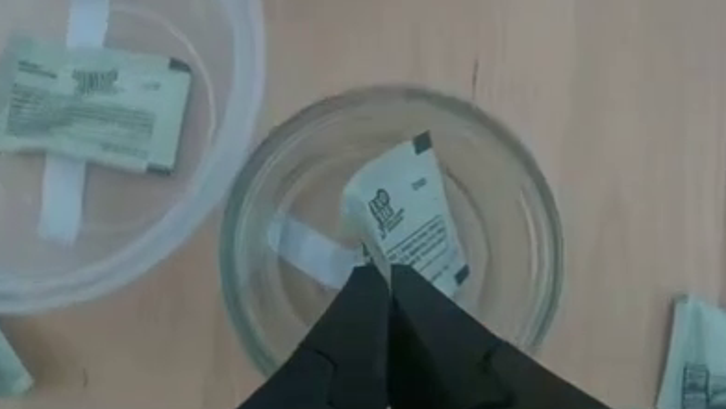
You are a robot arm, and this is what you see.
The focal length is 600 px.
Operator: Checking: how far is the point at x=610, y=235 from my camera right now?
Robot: Around 17.5 cm
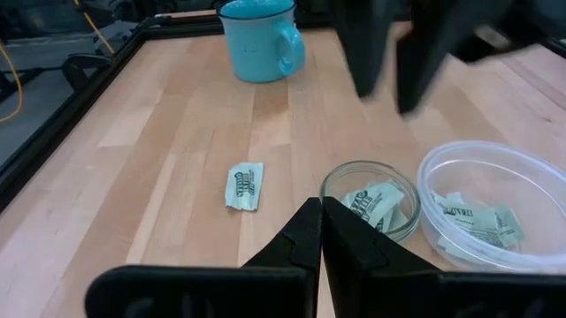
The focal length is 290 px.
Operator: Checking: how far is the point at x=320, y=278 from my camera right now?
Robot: Around 21.3 cm
